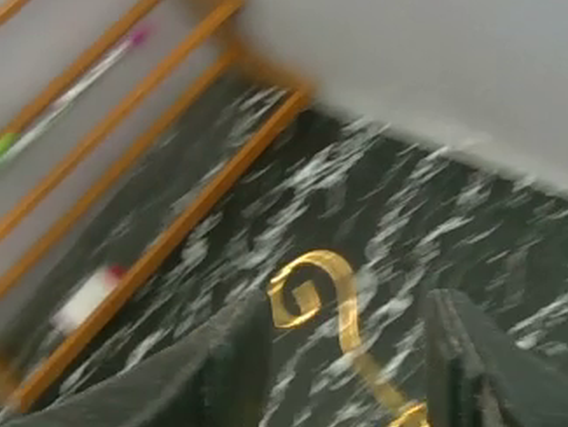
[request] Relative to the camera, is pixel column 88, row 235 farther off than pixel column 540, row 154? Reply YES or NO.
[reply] YES.
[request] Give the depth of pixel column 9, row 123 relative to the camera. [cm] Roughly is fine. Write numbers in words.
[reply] Eighty-three centimetres.
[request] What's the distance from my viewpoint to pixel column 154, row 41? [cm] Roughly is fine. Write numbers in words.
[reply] Eighty-four centimetres.
